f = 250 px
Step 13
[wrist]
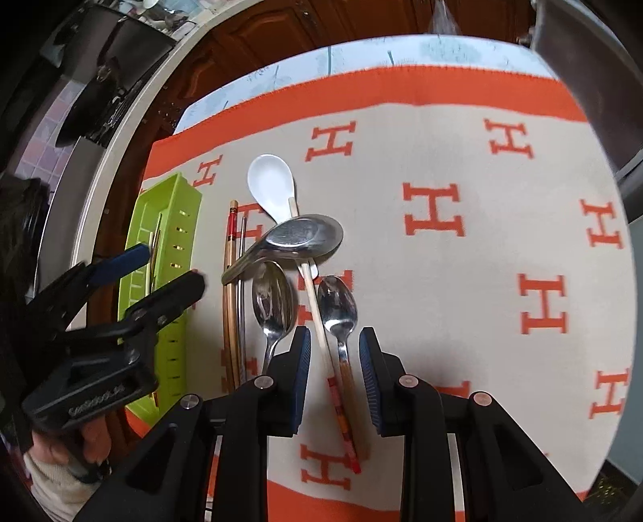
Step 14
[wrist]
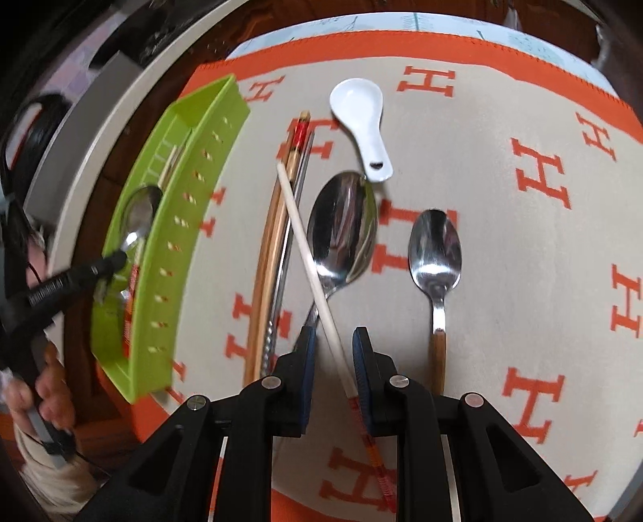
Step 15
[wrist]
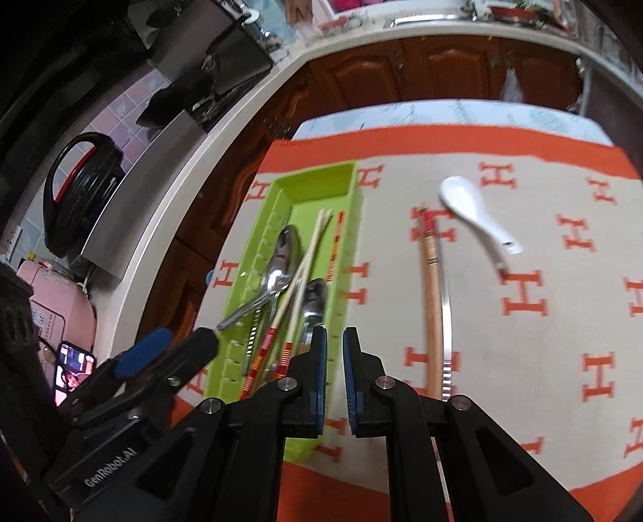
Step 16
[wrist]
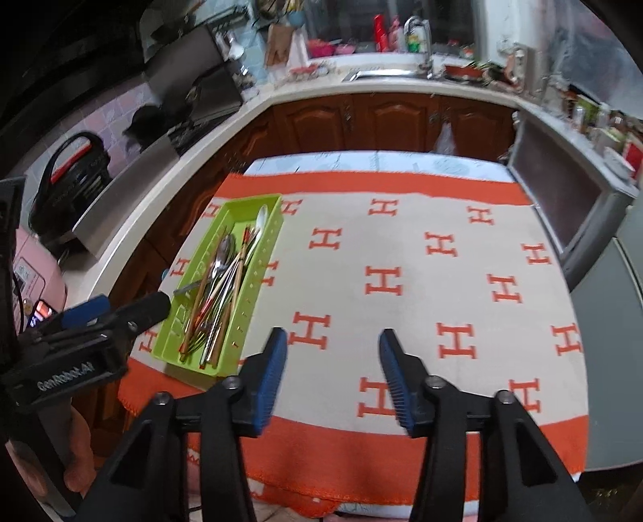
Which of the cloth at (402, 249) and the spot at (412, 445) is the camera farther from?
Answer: I think the cloth at (402, 249).
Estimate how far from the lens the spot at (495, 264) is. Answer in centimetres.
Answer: The depth is 30.7 cm.
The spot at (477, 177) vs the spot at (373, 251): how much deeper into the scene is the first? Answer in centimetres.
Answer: Looks like 9.5 cm.
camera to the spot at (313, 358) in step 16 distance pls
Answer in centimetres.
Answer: I'd estimate 27.1 cm.
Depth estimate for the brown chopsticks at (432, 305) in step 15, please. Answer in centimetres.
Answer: 20.3 cm from the camera.
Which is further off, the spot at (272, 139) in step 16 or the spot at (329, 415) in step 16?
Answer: The farther one is the spot at (272, 139) in step 16.
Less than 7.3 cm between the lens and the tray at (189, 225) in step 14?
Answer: No
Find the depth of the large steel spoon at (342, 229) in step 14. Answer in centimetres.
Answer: Looks like 12.5 cm.
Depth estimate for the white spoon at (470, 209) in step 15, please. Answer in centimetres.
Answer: 22.4 cm from the camera.
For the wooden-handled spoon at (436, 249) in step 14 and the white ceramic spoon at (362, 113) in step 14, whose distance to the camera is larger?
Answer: the white ceramic spoon
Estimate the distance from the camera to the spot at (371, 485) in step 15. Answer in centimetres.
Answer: About 15.0 cm.
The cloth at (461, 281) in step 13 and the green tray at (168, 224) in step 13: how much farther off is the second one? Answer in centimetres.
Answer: Roughly 6.1 cm.
